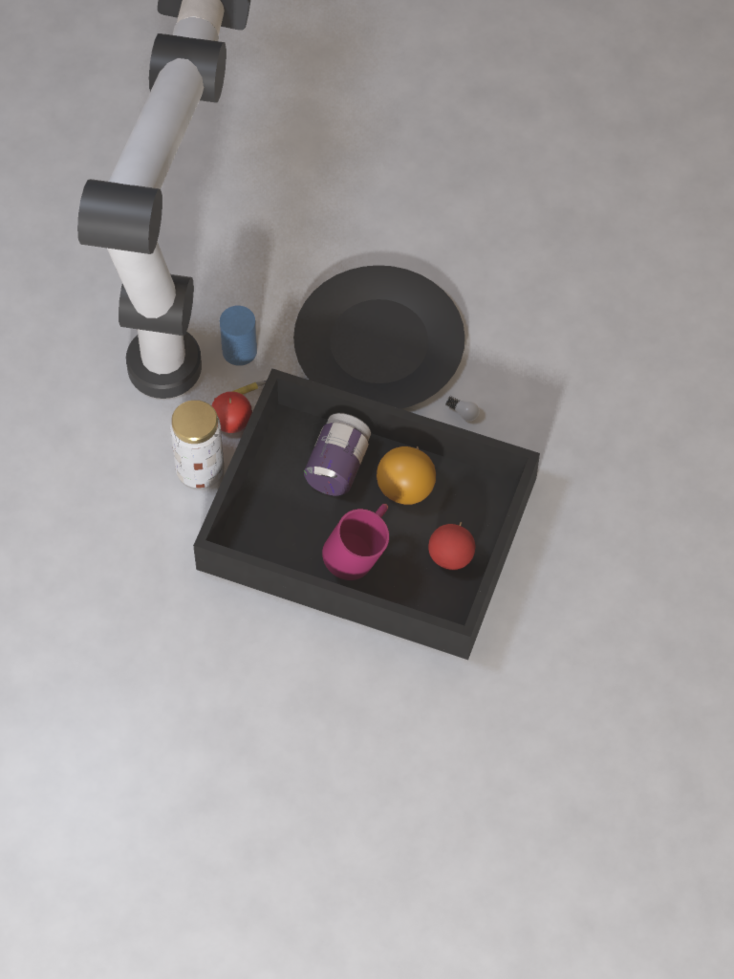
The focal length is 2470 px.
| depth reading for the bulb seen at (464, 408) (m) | 3.5 |
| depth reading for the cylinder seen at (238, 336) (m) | 3.5 |
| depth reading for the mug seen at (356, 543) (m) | 3.4 |
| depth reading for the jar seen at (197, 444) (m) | 3.4 |
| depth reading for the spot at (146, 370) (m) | 3.6 |
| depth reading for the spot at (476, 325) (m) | 3.6 |
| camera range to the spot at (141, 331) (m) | 3.5 |
